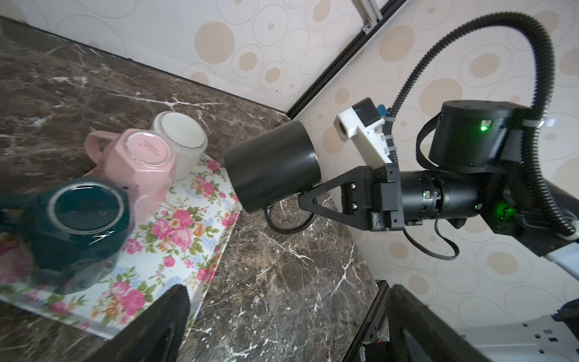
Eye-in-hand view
1. Which way would a fan aimed from the black mug at pixel (271, 164) at the teal mug at pixel (78, 226) push the air, right or left as seen by the camera?
left
2. With the photo rotated by one half turn, is the teal mug at pixel (78, 226) to the left or right of the black mug at pixel (271, 164)?
right
